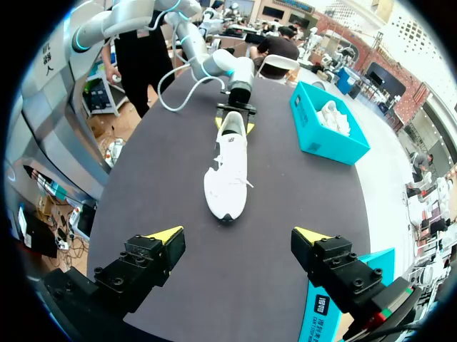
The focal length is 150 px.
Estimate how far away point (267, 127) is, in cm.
56.2
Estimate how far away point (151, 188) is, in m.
0.368
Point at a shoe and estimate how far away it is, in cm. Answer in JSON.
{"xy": [226, 182], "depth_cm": 33.9}
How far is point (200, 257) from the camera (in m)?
0.309
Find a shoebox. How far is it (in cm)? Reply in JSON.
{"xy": [325, 142], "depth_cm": 47.3}
